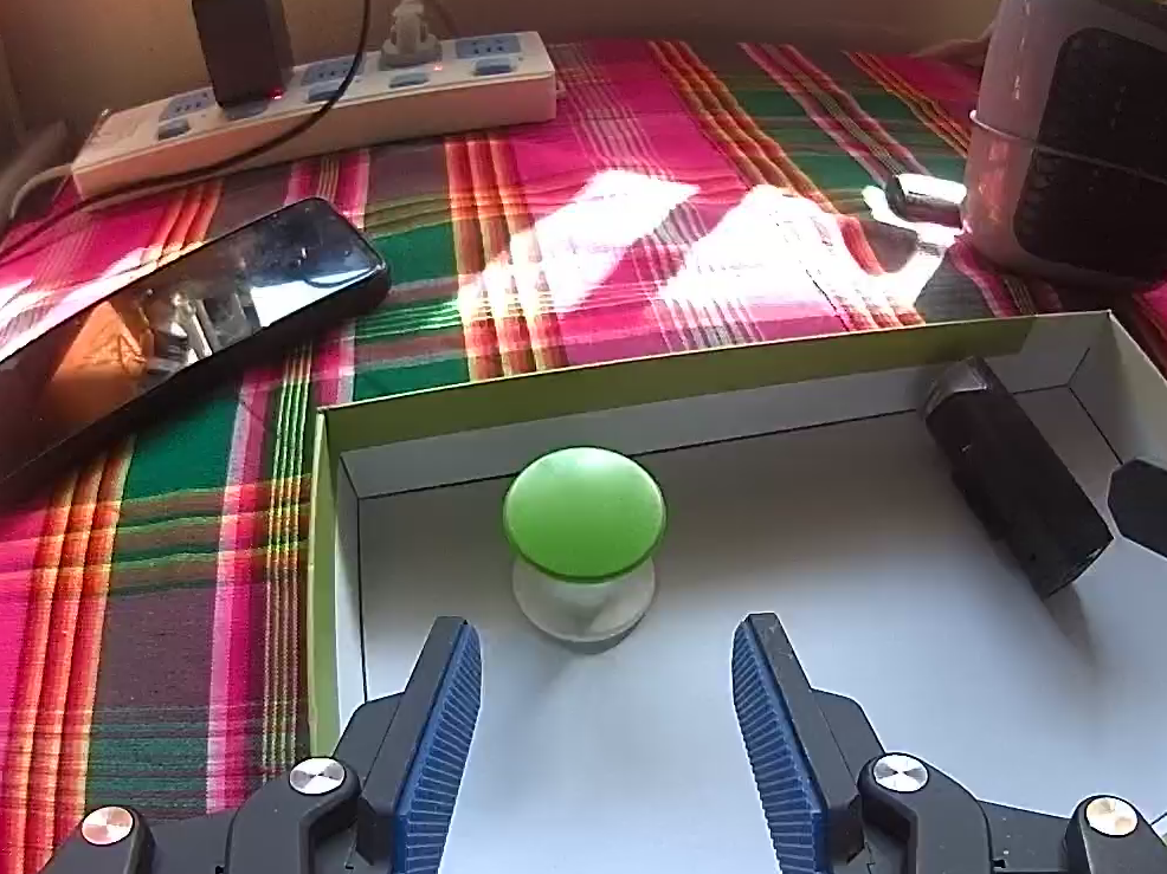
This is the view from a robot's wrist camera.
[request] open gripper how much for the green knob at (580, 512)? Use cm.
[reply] 3.3 cm
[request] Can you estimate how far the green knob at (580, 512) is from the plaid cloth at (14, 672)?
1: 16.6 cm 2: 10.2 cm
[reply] 1: 16.6 cm
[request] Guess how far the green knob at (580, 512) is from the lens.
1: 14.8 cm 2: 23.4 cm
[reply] 1: 14.8 cm
